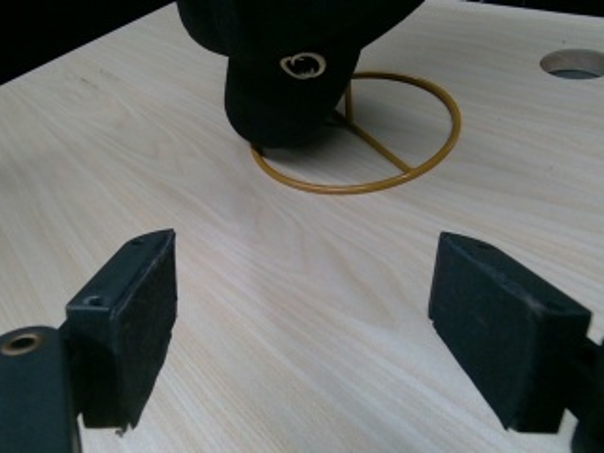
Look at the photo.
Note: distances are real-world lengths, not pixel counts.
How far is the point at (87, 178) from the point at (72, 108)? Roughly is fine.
~0.15 meters
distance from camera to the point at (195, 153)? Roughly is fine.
~0.34 meters
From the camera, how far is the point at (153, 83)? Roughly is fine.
~0.44 meters
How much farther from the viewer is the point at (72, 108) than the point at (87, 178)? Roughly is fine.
~0.10 meters
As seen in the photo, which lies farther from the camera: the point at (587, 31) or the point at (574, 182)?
the point at (587, 31)
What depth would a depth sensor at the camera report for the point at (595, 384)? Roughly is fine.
~0.07 meters
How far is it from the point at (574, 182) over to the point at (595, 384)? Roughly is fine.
~0.23 meters
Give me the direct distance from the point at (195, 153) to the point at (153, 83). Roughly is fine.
~0.16 meters
